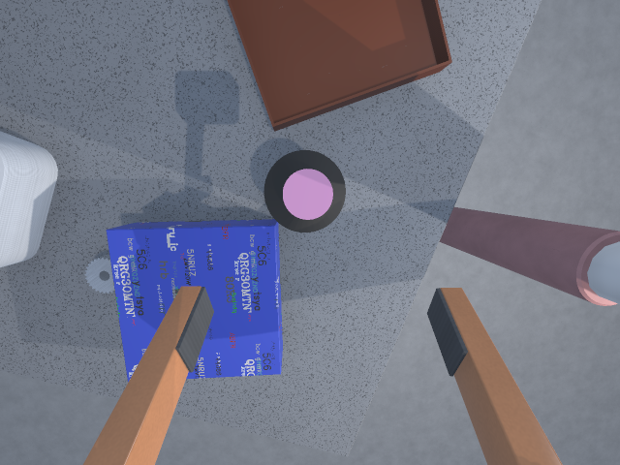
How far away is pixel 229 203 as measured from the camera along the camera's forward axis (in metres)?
0.308

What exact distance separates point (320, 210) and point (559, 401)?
208.4cm

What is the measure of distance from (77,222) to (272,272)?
0.724 feet

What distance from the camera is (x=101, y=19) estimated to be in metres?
0.272

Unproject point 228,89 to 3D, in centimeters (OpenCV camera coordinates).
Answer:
(-8.4, -14.6, 28.8)

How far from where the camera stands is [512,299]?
4.535 ft

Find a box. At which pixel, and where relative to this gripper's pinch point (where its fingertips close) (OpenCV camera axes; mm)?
(228, 282), offset (-82, 22, 164)

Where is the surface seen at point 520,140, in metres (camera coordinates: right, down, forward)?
(0.935, -0.406, 1.252)

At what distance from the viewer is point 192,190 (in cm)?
30.3

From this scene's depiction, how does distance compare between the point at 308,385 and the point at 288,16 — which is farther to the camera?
the point at 308,385

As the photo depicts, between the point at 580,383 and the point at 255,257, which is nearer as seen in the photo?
the point at 255,257

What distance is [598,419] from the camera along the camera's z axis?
1.533 metres

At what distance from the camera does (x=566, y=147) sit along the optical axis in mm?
1268

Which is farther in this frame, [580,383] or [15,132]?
[580,383]

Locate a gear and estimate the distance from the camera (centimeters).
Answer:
(101,274), 29.6 centimeters

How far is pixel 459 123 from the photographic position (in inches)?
12.08

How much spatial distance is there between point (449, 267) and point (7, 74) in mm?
1465

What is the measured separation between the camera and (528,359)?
1.445 m

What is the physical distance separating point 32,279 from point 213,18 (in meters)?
0.337

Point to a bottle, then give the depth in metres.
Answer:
(304, 191), 0.167 metres
